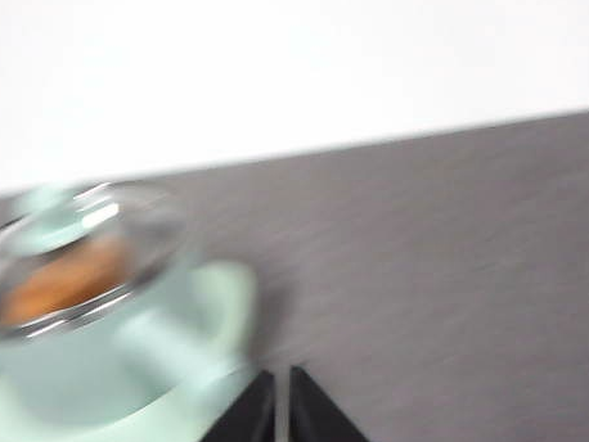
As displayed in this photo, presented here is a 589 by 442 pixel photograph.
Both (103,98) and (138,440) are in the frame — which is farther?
(103,98)

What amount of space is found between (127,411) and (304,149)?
48.9 centimetres

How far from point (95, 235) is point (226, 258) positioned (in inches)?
8.99

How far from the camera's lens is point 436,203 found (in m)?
0.617

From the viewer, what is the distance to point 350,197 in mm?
662

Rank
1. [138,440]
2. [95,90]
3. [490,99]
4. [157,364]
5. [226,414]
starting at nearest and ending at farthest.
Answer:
[226,414]
[157,364]
[138,440]
[490,99]
[95,90]

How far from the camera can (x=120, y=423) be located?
1.198 ft

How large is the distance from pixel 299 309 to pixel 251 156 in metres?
0.339

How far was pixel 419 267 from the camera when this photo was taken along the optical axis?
1.746 feet

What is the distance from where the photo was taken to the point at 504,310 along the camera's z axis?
0.466 m

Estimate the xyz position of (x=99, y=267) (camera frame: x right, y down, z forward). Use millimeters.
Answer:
(-130, 31, 382)

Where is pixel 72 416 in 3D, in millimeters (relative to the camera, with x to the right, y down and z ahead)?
(-142, 125, 363)

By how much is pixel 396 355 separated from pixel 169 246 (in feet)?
0.649

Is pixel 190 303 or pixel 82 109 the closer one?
pixel 190 303

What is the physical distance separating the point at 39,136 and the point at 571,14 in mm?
692

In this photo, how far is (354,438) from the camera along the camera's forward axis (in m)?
0.090

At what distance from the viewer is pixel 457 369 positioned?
16.67 inches

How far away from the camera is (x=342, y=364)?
447 millimetres

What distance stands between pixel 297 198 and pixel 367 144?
0.474 feet

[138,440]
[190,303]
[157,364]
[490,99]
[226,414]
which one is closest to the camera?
[226,414]

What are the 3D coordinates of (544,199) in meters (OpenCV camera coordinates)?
(0.248, -0.021, 0.588)

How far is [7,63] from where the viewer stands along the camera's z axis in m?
0.767
